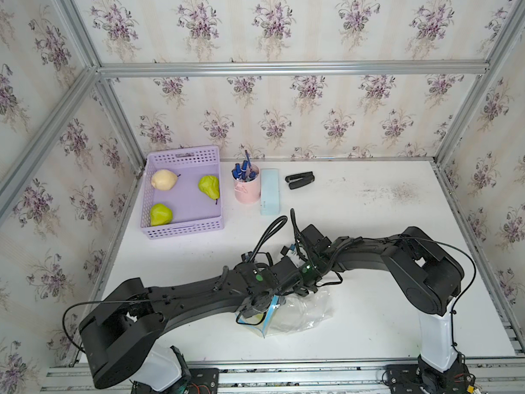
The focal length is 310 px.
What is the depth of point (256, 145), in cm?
121.8
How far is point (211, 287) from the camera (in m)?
0.53
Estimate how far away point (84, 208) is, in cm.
93.0
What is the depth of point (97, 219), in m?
0.99
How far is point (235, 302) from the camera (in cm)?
55.0
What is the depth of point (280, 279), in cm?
65.0
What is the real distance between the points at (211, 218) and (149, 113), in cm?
45.1
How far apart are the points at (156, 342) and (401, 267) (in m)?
0.39
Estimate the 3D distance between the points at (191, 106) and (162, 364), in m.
0.81
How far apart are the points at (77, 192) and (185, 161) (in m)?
0.38
